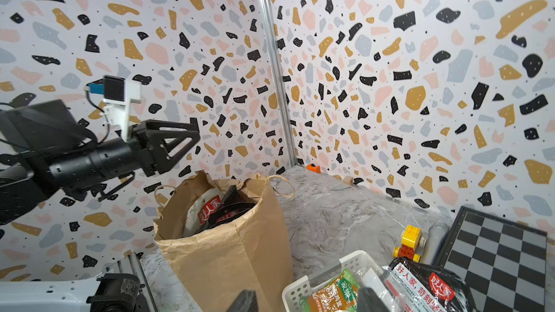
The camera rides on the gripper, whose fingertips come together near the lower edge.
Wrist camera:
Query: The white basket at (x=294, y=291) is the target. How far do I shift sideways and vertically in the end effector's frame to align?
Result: 0.031 m to the left, then 0.324 m down
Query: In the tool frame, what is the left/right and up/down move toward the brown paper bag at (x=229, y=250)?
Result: 0.124 m to the left, then 0.164 m down
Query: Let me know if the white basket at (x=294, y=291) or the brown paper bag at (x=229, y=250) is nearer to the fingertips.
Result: brown paper bag
